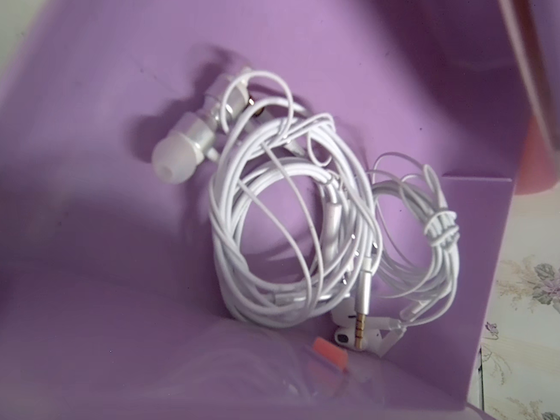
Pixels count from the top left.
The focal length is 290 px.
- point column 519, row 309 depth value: 52.4 cm
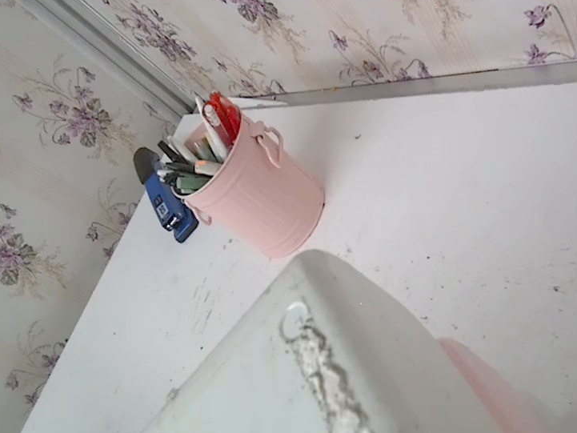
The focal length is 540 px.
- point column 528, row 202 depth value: 35.4 cm
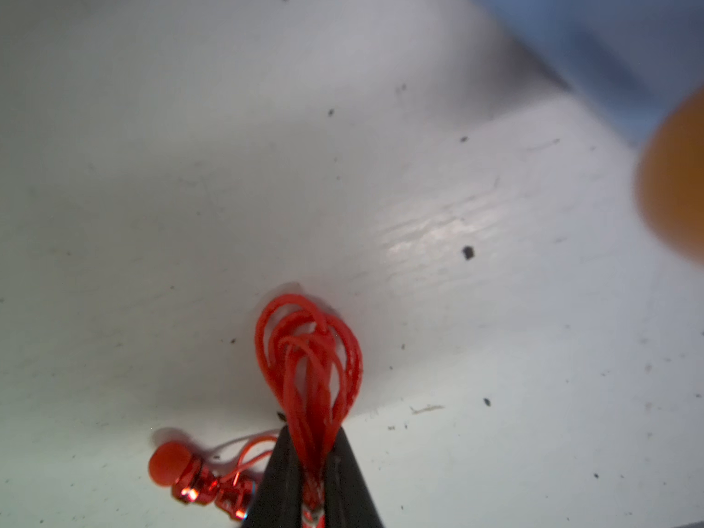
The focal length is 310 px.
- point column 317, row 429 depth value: 8.8 cm
